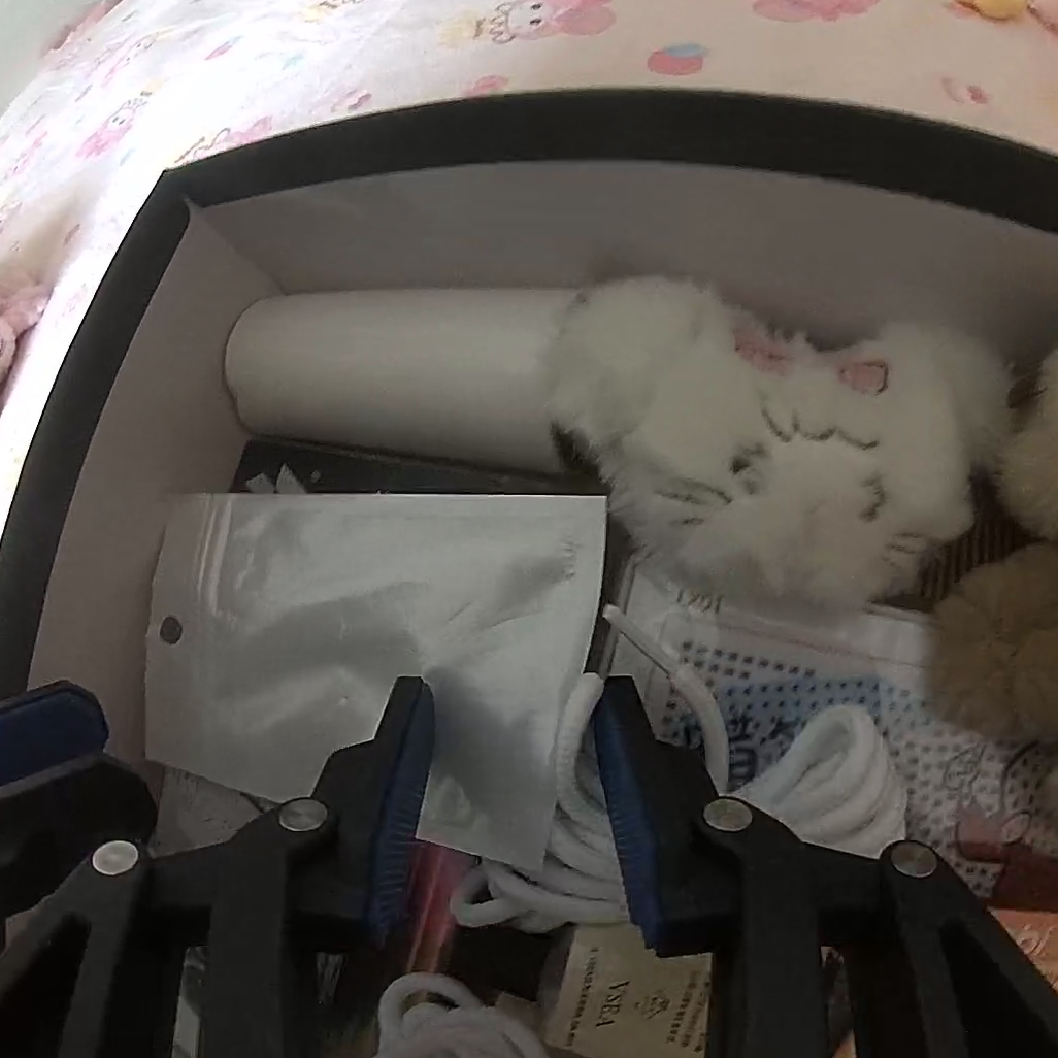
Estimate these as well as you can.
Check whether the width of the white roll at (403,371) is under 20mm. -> no
